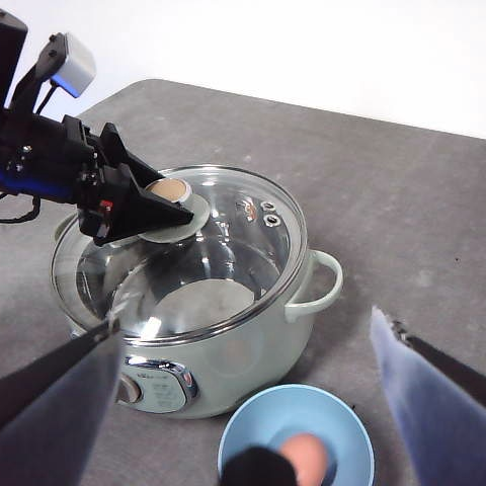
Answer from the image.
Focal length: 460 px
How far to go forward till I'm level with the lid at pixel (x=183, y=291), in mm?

374 millimetres.

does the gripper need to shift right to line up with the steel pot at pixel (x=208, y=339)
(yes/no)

No.

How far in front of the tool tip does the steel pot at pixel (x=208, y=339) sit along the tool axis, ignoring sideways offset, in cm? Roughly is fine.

19 centimetres.

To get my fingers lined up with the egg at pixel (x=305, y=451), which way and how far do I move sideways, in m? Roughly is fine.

Right by 0.04 metres.

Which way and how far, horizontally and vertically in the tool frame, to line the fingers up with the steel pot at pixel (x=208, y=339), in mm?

Left by 33 millimetres / down by 127 millimetres.

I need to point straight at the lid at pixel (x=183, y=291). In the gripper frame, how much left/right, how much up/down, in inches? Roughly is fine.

Left by 3 inches / down by 7 inches.

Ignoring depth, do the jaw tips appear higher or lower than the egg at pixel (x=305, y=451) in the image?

Higher.

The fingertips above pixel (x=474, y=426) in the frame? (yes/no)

Yes.

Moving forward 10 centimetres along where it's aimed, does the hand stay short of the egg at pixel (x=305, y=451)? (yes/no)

Yes.

